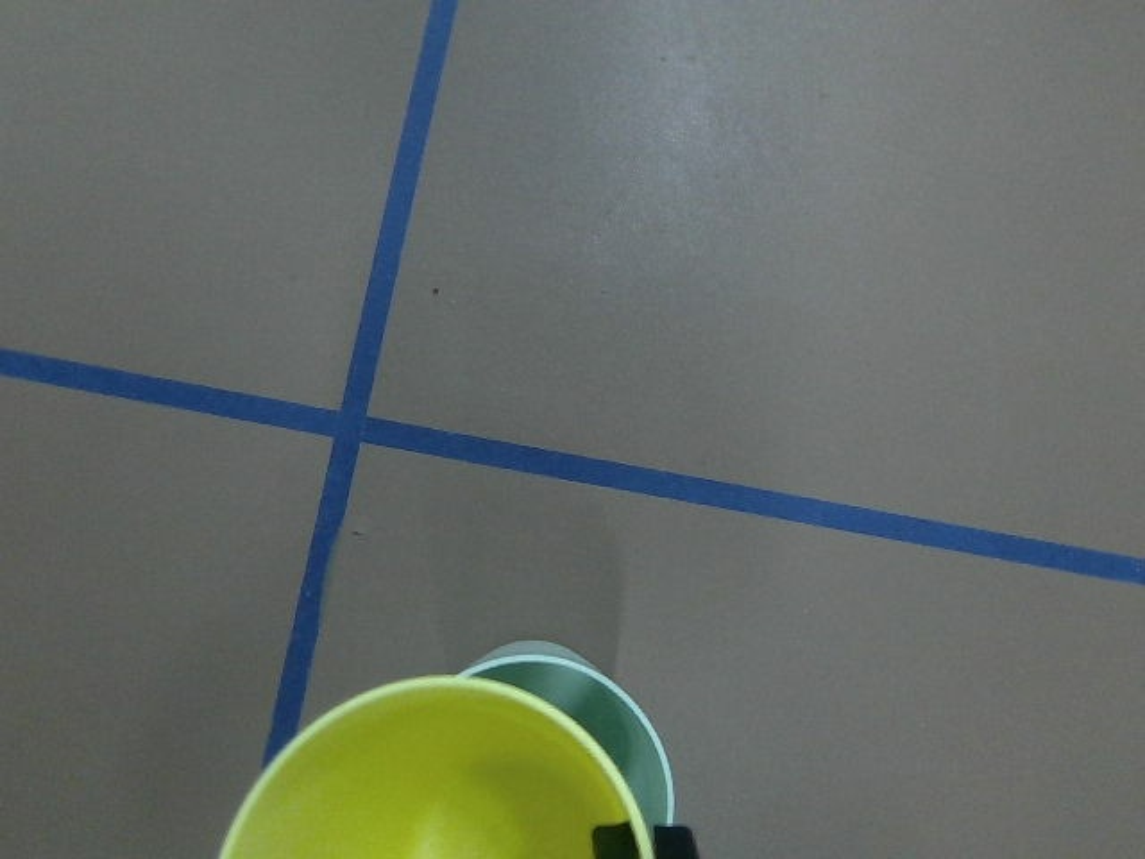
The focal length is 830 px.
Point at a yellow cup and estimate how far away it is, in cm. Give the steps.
Pixel: (426, 768)
Opposite edges: (269, 767), (614, 767)
Size in pixels = 614 - 269 = 345 px
Real size ≈ 6.4 cm
Distance = focal length · real size / size in pixels = 830 · 6.4 / 345 = 15.4 cm
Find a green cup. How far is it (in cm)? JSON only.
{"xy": [546, 670], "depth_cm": 24.0}
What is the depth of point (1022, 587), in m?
0.320
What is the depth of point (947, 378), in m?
0.324
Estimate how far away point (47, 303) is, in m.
0.308
